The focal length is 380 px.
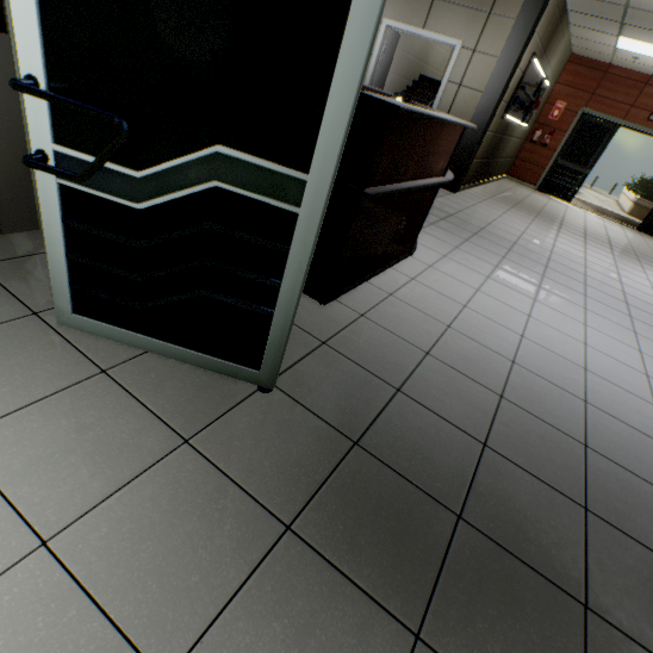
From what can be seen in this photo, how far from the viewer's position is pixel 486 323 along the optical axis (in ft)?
10.1

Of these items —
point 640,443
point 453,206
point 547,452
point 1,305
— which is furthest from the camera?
point 453,206

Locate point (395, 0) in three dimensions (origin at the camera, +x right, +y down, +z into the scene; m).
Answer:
(1.20, -5.69, 6.93)

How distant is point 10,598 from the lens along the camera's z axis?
93 centimetres

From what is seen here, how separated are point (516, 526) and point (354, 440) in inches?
29.3

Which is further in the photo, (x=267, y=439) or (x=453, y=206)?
(x=453, y=206)

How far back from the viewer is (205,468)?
1.36m

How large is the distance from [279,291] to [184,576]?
3.25 feet

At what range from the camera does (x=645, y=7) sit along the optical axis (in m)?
6.13

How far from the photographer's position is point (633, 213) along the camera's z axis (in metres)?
20.7

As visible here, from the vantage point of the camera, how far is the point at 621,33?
25.2ft

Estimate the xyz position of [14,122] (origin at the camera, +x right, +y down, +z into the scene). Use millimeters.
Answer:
(-1600, -1044, 1986)

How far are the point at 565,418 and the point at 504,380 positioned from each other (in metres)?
0.39

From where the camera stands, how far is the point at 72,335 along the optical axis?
171cm

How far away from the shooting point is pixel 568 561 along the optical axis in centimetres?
148

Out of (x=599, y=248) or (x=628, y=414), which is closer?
(x=628, y=414)

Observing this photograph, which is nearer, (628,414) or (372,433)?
(372,433)

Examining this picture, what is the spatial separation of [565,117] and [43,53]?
1348cm

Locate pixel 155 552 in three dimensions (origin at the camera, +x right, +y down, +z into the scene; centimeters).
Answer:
(-51, 67, 110)

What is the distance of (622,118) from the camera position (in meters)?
10.5

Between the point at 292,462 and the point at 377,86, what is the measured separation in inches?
330

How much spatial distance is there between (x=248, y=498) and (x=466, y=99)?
7680mm

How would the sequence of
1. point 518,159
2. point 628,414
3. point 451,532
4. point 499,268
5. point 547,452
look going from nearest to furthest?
point 451,532 → point 547,452 → point 628,414 → point 499,268 → point 518,159
